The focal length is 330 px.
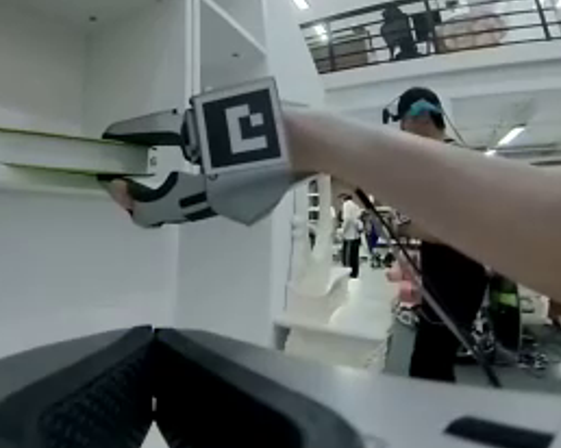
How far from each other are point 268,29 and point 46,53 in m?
0.494

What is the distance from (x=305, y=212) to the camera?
68.82 inches

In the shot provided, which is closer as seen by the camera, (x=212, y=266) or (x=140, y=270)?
(x=140, y=270)

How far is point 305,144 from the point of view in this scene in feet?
0.778

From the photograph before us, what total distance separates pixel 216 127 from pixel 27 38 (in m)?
0.463

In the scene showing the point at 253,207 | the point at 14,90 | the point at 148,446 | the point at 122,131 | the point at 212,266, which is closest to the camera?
the point at 253,207

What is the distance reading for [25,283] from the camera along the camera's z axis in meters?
0.421

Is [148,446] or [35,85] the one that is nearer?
[35,85]

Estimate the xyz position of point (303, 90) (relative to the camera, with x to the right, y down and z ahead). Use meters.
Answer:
(0.164, -0.771, 1.897)

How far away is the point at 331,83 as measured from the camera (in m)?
4.595

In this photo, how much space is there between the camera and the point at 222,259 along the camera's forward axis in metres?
0.755

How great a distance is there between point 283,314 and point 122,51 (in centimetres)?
137.2

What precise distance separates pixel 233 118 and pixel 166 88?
29.6 cm

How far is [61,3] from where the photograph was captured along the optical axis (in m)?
0.370

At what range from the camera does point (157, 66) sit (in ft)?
1.406

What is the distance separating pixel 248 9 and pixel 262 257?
0.571m

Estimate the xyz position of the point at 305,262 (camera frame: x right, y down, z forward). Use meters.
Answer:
(0.127, 0.191, 1.748)

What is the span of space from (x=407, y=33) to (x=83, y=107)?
5.192 meters

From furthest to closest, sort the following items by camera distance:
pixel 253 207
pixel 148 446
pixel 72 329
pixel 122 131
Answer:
1. pixel 148 446
2. pixel 72 329
3. pixel 122 131
4. pixel 253 207

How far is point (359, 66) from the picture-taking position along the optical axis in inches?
180.64

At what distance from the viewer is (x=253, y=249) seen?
728 mm

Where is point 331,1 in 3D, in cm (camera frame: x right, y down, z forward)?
(105.6, -348.6, 481.1)

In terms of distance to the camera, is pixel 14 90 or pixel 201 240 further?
pixel 201 240
